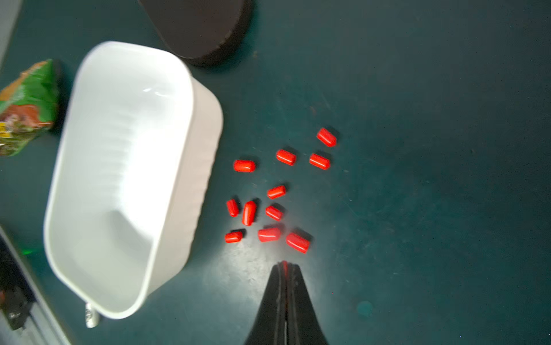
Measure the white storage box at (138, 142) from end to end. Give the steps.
Physical size ≈ 25.0 cm
Opposite edges: (98, 310), (161, 50)
Apparent size = √((161 − 98)² + (310 − 50)²) = 268 px
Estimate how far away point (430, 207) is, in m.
0.173
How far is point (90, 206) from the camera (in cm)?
26.3
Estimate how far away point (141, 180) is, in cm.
27.7
